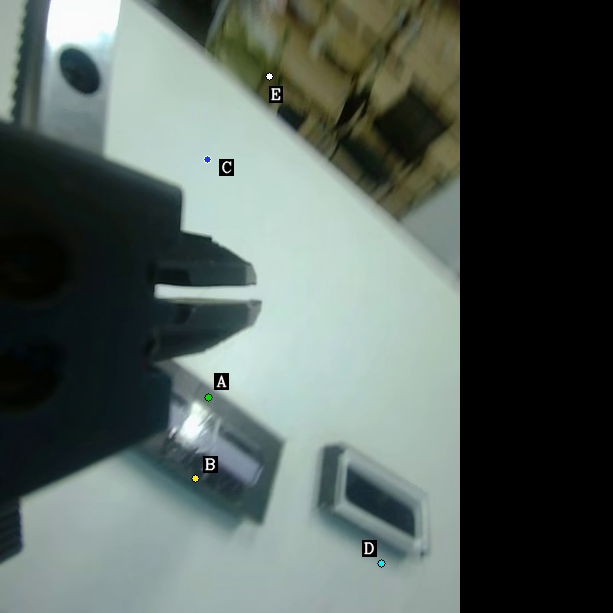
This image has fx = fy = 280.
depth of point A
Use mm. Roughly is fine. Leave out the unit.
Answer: 189
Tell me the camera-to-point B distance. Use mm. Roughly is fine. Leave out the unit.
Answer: 163
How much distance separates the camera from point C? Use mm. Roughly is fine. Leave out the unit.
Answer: 388
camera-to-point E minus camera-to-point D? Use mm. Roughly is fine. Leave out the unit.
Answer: 1688
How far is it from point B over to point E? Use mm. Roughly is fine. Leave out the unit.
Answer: 2351
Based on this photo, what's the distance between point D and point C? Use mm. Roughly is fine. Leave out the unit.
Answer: 457
